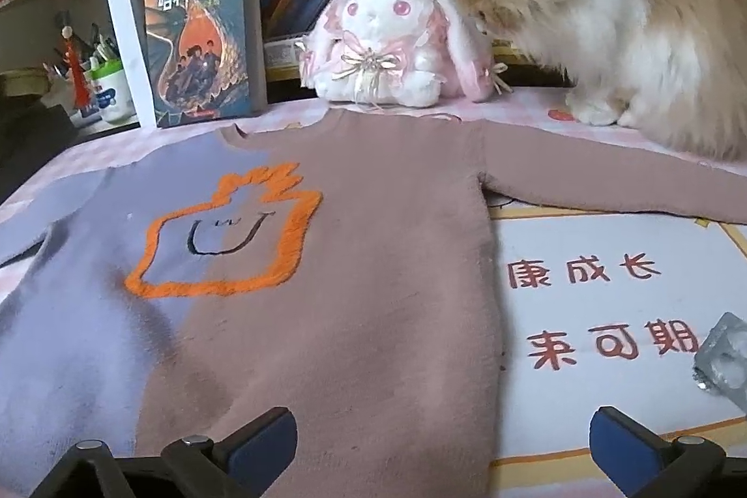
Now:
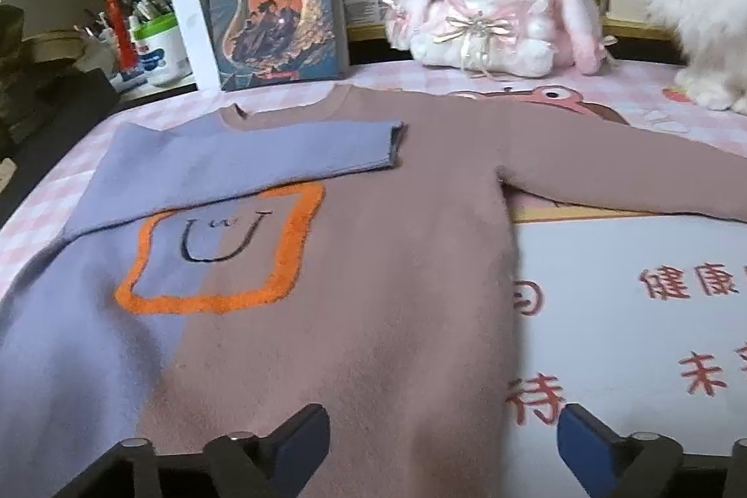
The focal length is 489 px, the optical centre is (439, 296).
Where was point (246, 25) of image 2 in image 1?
[177, 68]
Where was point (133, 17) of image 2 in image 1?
[93, 58]
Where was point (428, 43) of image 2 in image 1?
[328, 80]
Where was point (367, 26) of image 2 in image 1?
[284, 67]
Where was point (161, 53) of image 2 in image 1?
[112, 93]
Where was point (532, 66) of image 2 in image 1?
[418, 96]
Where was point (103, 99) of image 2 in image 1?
[62, 133]
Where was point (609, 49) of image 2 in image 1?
[501, 76]
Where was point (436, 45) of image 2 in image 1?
[335, 82]
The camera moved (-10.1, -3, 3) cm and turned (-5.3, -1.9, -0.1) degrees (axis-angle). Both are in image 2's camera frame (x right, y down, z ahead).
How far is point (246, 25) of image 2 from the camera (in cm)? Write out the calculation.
Match in image 1: (177, 68)
Lens distortion: too large to triangulate
Depth by eye ≈ 47.5 cm
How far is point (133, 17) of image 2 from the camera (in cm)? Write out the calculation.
Match in image 1: (93, 58)
Lens distortion: too large to triangulate
Depth by eye ≈ 59.2 cm
